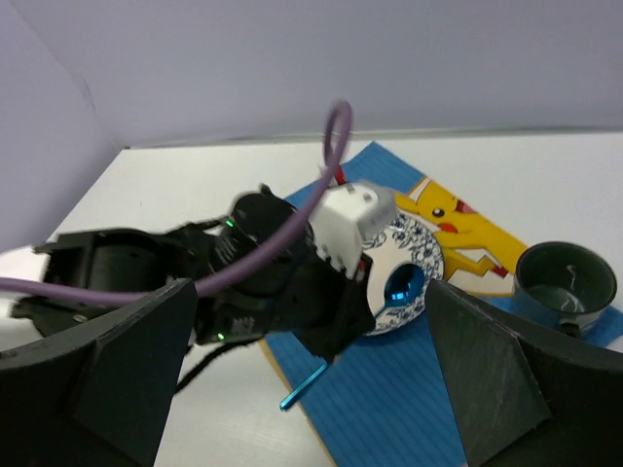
Query: From this vantage point, how far off is point <178, 352>, in millimeters? Digits only.
Result: 130
Query: Distance of point <615, 94> from the lens, in millimeters? Digits only.
Result: 605
Query: Point <515, 130> and point <615, 94>: distance, in millimeters? Digits only.
Result: 146
